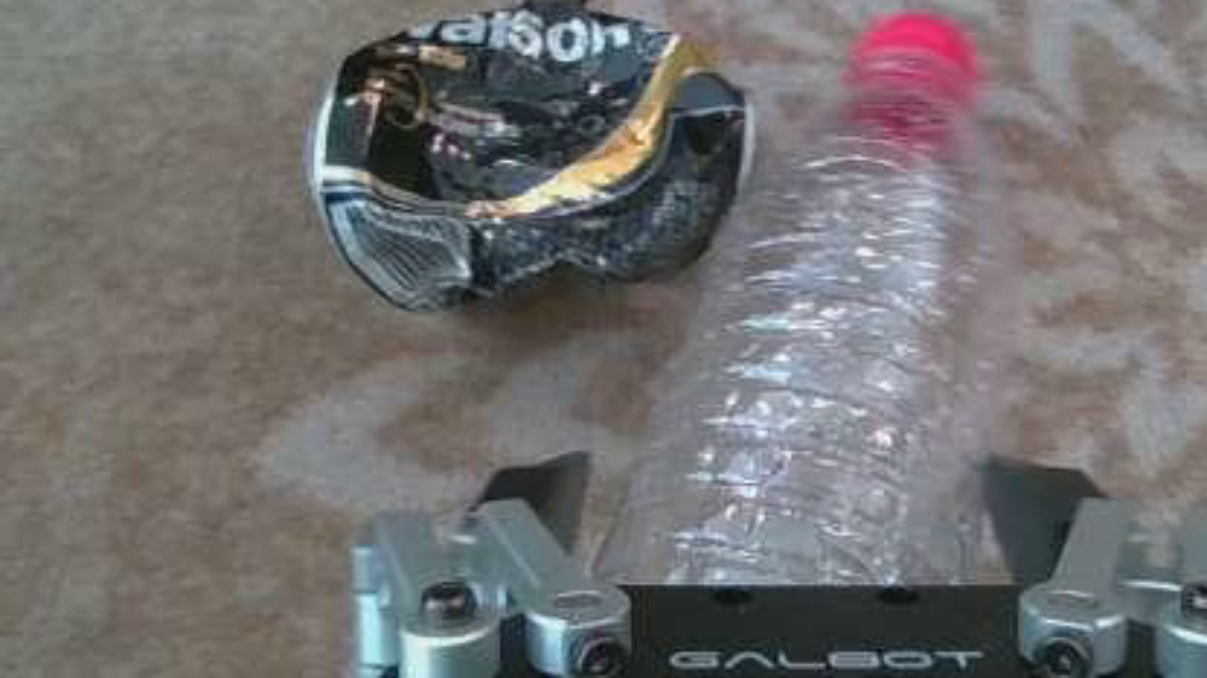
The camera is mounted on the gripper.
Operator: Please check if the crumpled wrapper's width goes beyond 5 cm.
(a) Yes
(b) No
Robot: a
